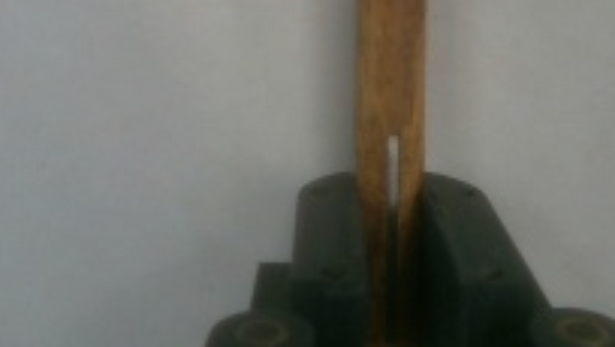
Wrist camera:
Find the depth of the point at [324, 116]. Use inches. 4.5
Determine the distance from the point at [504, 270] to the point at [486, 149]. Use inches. 1.9
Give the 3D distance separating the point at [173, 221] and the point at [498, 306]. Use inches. 2.5
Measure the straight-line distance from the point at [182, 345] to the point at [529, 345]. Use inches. 2.7
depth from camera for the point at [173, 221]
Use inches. 4.6
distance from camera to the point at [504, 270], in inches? 2.8
